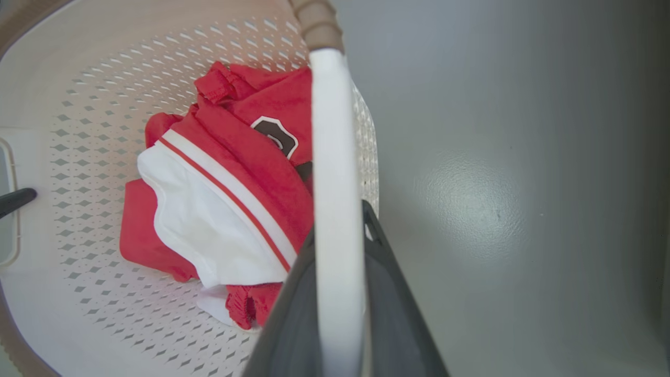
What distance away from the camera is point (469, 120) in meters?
0.240

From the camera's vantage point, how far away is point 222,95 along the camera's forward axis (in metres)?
0.181

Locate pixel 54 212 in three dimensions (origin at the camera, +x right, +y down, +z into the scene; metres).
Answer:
(-0.224, 0.020, 0.193)

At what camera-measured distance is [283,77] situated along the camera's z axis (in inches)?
6.97

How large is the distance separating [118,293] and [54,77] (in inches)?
6.70

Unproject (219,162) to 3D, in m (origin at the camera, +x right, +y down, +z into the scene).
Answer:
(-0.074, -0.016, 0.164)

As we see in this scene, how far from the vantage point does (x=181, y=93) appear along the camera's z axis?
217mm

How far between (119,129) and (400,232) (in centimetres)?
27.7

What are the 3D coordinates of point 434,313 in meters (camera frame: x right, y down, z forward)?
(0.097, 0.123, 0.249)

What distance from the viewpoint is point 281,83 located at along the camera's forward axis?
0.173 metres

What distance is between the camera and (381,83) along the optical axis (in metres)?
0.263

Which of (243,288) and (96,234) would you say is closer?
(243,288)

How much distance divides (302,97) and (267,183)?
63 mm

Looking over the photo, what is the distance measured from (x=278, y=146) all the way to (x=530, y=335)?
0.900 feet

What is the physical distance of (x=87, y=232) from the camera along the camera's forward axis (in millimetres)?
210

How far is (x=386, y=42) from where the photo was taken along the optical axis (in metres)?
0.264

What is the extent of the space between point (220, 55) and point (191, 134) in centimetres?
6.3

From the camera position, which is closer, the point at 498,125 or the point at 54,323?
the point at 54,323

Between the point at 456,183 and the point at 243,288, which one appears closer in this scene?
the point at 243,288

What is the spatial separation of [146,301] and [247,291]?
100mm

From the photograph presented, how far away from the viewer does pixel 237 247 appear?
166 mm
